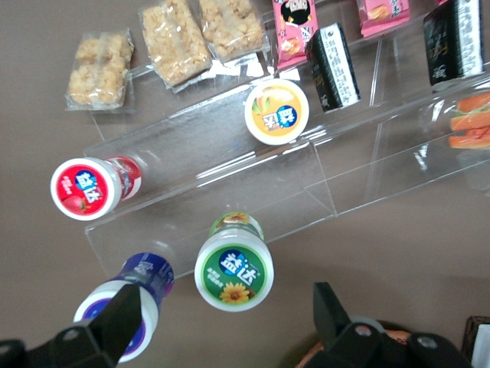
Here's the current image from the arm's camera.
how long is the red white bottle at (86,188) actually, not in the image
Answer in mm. 89
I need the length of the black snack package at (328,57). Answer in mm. 73
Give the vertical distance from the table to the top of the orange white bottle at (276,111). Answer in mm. 171
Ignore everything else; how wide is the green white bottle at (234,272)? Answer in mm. 54
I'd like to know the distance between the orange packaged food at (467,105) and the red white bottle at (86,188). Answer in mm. 336
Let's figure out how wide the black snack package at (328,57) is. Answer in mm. 40
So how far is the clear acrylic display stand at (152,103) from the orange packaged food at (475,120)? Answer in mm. 367
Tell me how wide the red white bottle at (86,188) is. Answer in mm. 52
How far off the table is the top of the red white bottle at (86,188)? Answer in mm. 171
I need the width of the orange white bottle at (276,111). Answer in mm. 53
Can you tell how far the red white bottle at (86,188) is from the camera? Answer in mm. 252
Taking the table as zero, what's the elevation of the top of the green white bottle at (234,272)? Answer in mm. 232
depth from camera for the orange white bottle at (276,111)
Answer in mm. 246
